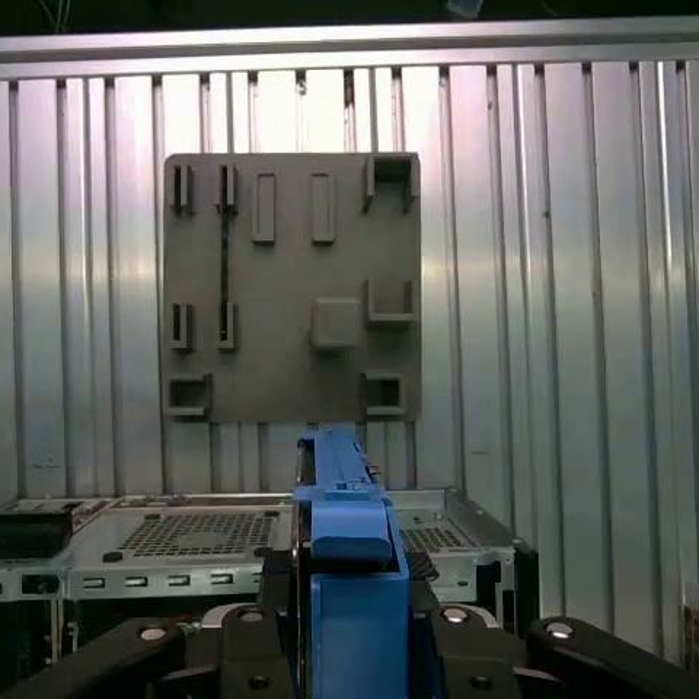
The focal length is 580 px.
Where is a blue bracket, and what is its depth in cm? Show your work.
Location: (358, 600)
Endpoints: (314, 568), (405, 560)
Apparent size = √((405 − 314)² + (568 − 560)²) = 91 px
Real size ≈ 2.0 cm
Depth = focal length × real size / apparent size = 580 × 2.0 / 91 = 12.7 cm
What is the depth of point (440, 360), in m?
0.477
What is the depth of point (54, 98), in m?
0.479
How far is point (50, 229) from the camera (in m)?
0.477
